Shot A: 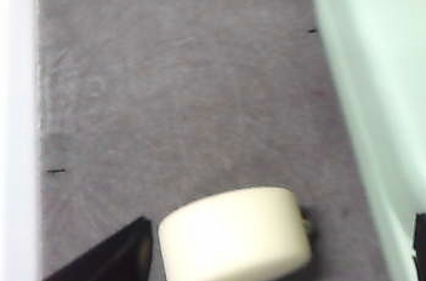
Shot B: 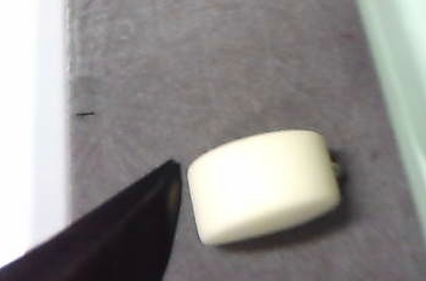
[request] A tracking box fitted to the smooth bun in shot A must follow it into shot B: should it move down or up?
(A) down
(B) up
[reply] (B) up
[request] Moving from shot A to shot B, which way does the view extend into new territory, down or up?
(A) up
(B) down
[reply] (B) down
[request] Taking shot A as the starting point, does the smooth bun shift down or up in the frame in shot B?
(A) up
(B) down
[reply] (A) up
